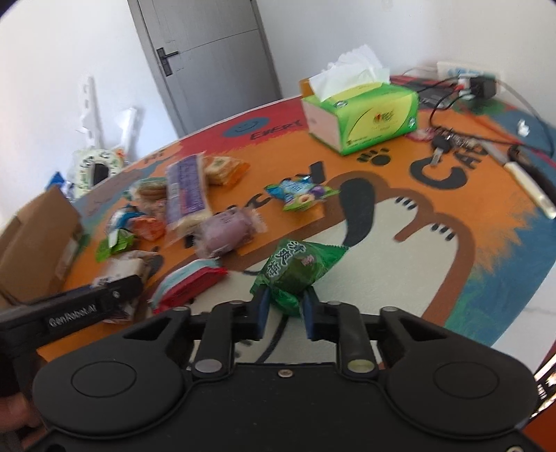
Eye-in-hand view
Of the spot at (469, 320) and the spot at (96, 85), the one farther from the camera is the spot at (96, 85).
From where the picture was taken, the spot at (277, 274) is about 0.125 metres away.
Taking depth into account, the spot at (277, 274) and the spot at (167, 248) are 0.166 metres apart.
Looking at the spot at (105, 79) and the spot at (167, 248), the camera sits closer to the spot at (167, 248).
